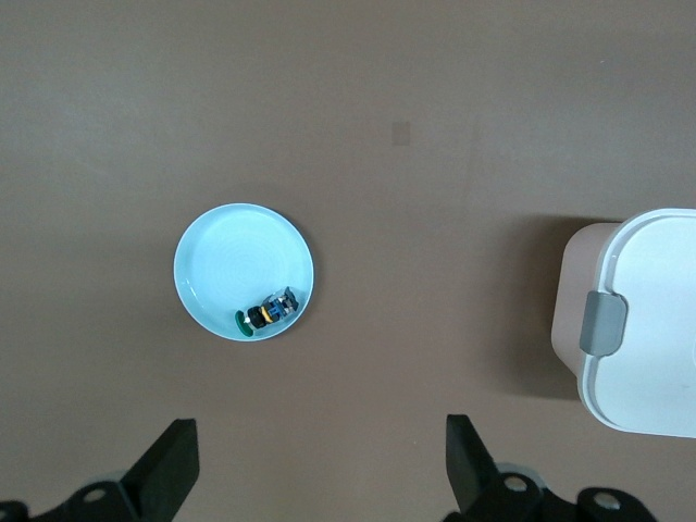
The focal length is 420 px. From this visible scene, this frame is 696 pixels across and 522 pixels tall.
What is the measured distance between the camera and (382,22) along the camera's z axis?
0.51 metres

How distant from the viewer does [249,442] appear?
0.62 metres

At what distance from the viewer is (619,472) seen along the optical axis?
615mm

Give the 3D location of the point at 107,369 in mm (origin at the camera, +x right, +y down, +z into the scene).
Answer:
(-351, 149, 602)

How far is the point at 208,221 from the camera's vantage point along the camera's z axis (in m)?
0.55

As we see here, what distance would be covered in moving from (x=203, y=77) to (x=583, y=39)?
47.4cm

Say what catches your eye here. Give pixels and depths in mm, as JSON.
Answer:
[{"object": "table", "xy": [320, 427], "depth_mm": 612}]

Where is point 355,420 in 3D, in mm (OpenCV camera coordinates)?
(5, 224, 609)

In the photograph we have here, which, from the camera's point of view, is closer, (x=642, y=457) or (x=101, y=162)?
(x=101, y=162)

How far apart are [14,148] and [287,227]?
374mm

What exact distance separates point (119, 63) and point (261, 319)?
0.37m

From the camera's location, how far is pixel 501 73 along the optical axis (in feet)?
1.71

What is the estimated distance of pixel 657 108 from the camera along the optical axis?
1.725 ft

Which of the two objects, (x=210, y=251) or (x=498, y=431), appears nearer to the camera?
(x=210, y=251)

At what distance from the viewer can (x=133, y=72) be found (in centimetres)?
52.9

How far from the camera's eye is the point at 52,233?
568 mm

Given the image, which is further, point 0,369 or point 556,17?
point 0,369

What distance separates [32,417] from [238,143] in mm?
508
